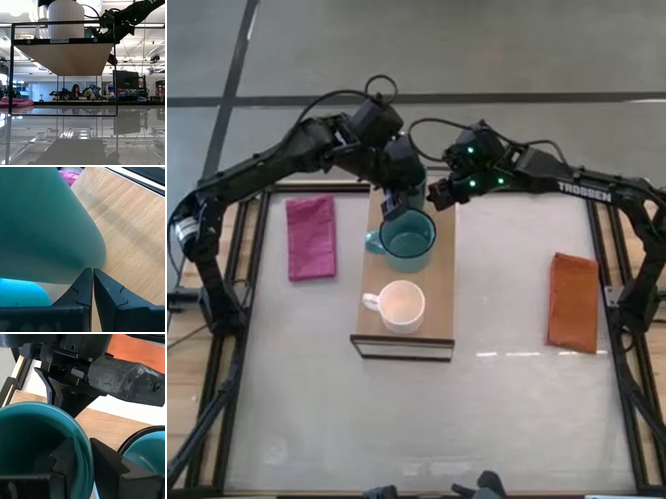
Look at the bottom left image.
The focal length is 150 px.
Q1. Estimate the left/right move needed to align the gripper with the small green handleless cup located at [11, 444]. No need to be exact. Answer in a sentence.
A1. Centering the tool tip on the small green handleless cup located at [11, 444] calls for a sideways translation of 6 cm to the left.

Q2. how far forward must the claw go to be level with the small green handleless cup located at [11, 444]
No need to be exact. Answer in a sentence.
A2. For the fingertips to be even with the small green handleless cup located at [11, 444], the arm must advance 2 cm.

